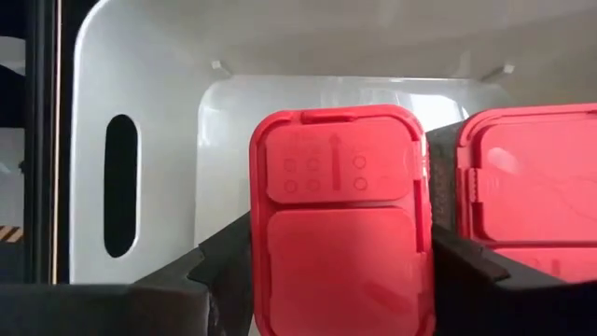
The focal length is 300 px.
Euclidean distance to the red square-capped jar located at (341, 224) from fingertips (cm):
3
